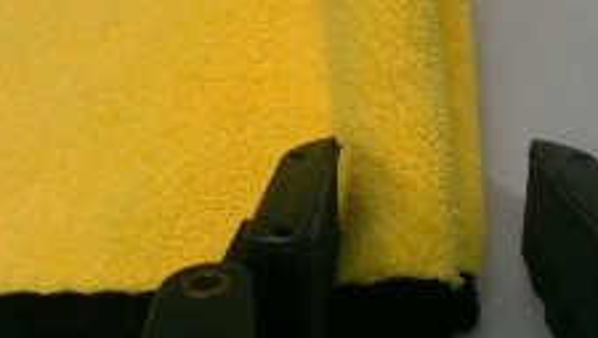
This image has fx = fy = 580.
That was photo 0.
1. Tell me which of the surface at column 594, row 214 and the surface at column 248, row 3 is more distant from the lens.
The surface at column 248, row 3.
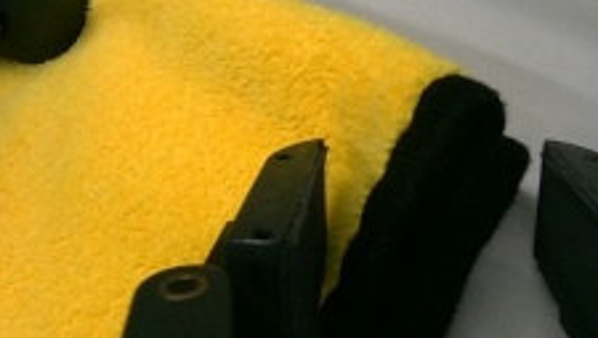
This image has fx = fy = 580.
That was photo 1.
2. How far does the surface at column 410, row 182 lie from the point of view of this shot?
About 9.2 cm.
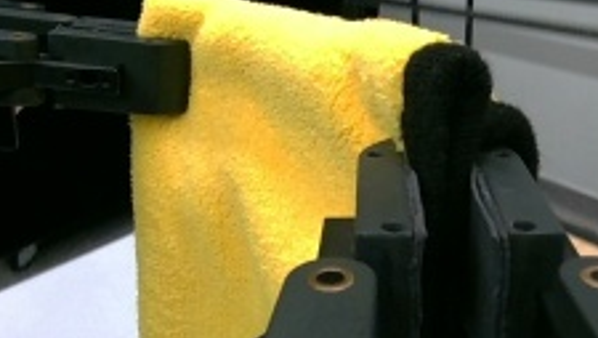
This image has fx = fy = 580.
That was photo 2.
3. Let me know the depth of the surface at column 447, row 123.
About 9.1 cm.
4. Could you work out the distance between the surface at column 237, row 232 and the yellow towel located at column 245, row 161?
About 2.2 cm.
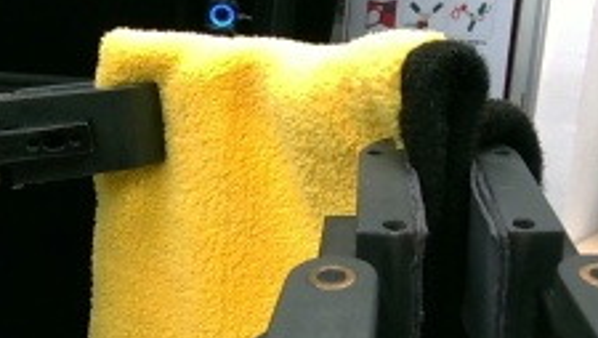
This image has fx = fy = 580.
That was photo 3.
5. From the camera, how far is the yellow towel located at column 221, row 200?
About 16.6 cm.
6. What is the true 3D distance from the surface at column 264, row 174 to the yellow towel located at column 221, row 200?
About 1.6 cm.
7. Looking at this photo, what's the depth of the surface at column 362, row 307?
About 6.3 cm.
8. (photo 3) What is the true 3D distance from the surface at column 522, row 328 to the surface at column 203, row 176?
About 11.0 cm.
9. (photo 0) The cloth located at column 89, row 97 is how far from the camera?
About 15.5 cm.
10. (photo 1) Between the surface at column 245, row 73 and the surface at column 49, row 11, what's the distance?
About 6.2 cm.
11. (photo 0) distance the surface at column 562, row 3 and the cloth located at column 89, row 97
About 12.0 cm.
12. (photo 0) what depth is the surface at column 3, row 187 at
About 15.0 cm.
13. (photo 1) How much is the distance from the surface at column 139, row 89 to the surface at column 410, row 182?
About 8.0 cm.
